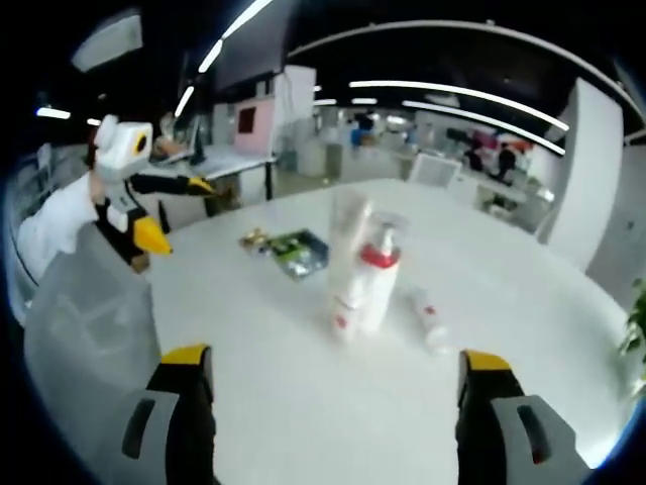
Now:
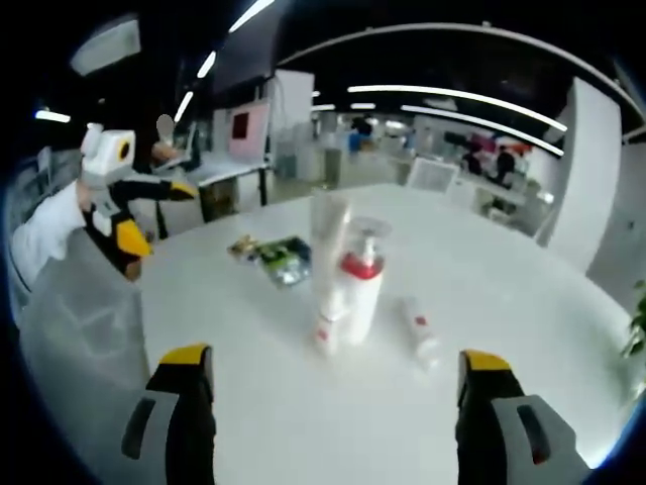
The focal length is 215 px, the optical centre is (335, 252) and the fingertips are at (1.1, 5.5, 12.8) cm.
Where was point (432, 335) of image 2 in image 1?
[441, 324]
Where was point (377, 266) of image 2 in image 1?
[394, 256]
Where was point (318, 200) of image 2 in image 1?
[339, 193]
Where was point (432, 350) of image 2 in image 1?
[440, 338]
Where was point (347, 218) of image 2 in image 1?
[368, 211]
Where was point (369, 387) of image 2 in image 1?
[384, 373]
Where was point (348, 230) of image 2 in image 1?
[369, 223]
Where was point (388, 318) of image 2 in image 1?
[400, 308]
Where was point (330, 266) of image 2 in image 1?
[350, 256]
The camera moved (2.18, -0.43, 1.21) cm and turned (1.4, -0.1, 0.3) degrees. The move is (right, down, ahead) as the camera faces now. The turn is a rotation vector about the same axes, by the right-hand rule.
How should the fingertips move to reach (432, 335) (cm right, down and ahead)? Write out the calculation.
Match in image 1: (441, 324)
Lens distortion: too large to triangulate
Depth ≈ 25.5 cm
Right of the camera ≈ 13.1 cm
Down from the camera ≈ 11.3 cm
From the fingertips = (right, down, depth) - fingertips = (13.1, 11.3, 25.5) - (1.1, 5.5, 12.8) = (12.0, 5.8, 12.7) cm
Would the fingertips close on that exact spot? no
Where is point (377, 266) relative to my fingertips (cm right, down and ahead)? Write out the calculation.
Match in image 1: (394, 256)
Lens distortion: too large to triangulate
Depth ≈ 21.6 cm
Right of the camera = (x - centre x) * depth / focal length = (377 - 335) * 21.6 / 215 = 4.2 cm
Down from the camera = (y - centre y) * depth / focal length = (266 - 252) * 21.6 / 215 = 1.4 cm
From the fingertips = (right, down, depth) - fingertips = (4.2, 1.4, 21.6) - (1.1, 5.5, 12.8) = (3.1, -4.1, 8.8) cm
Would the fingertips close on that exact spot? no
